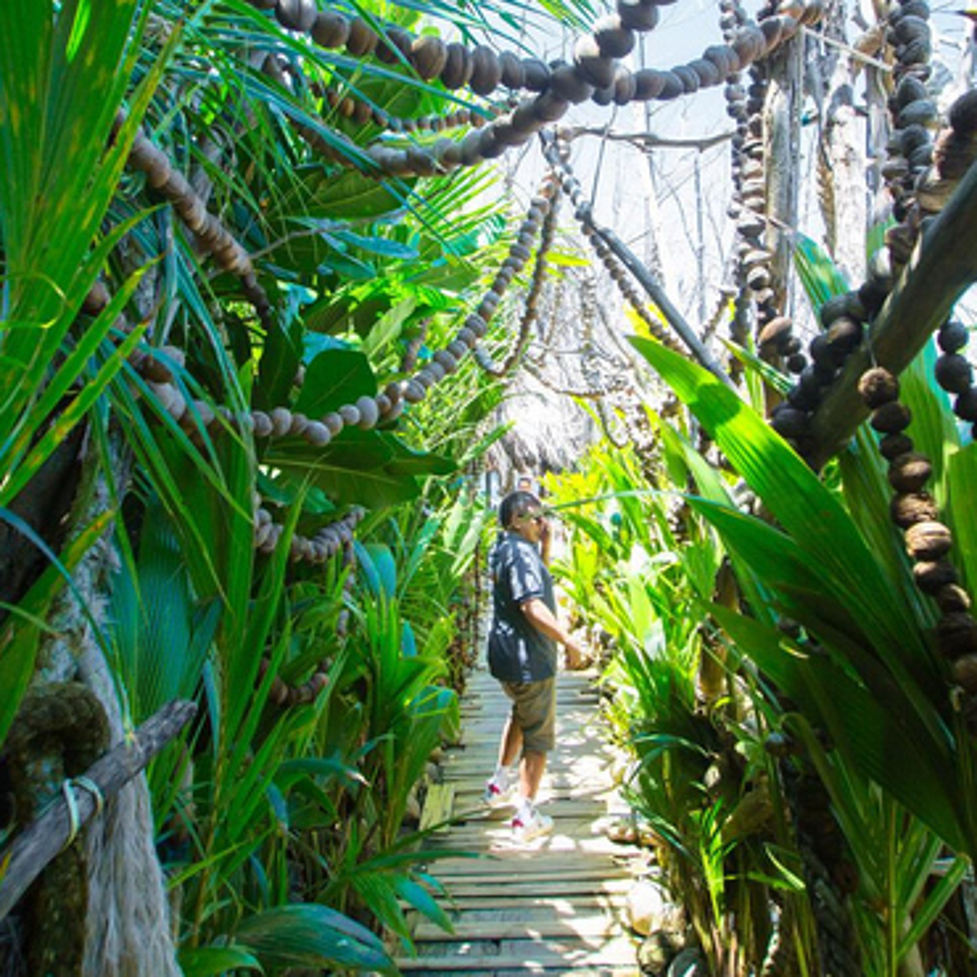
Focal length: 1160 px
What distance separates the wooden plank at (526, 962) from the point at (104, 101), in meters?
about 4.04 m

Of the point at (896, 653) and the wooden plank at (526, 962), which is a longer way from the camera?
the wooden plank at (526, 962)

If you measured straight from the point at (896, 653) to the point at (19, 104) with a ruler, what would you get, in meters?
about 1.81 m

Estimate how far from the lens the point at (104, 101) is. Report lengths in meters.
about 1.95 m

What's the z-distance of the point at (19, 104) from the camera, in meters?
about 1.91 m

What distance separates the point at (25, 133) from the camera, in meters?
about 1.91 m

